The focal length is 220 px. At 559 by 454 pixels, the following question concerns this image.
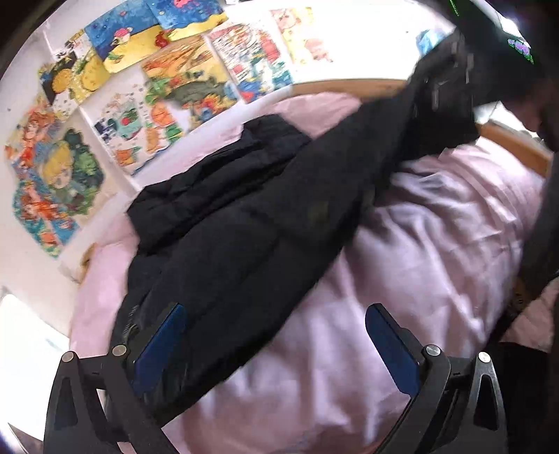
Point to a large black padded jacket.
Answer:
[245,224]

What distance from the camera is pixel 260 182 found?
0.401 m

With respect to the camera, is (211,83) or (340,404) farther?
(211,83)

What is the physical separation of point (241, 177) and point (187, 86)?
0.548 m

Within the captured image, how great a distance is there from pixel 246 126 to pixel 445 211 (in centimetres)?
53.0

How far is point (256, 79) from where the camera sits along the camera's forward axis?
687 millimetres

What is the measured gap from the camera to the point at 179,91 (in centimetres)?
58.0

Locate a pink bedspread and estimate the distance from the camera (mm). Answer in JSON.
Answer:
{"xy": [437, 244], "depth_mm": 186}

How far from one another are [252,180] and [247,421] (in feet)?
1.243

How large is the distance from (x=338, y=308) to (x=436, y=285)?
0.105 m

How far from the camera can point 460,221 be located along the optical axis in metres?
0.181

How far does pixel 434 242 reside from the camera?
18.7 cm

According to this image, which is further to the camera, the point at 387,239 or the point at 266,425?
the point at 387,239

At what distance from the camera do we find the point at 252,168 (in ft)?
1.299

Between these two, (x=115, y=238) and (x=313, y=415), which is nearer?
(x=313, y=415)

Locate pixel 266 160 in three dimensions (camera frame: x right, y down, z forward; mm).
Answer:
(-19, -162, 404)

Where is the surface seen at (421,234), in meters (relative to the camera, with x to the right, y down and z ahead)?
(0.160, -0.009, 0.198)

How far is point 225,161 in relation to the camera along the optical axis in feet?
1.434

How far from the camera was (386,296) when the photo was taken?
0.177 m
